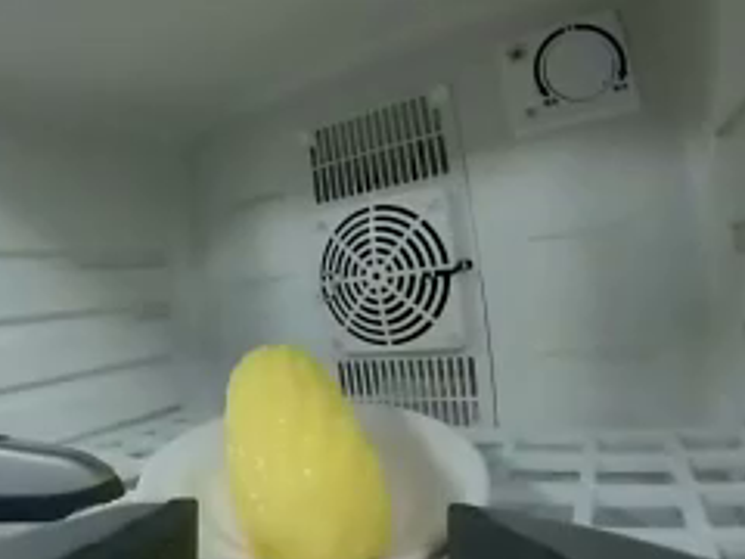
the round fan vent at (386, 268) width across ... 0.083 metres.
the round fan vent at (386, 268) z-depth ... 0.268 metres.
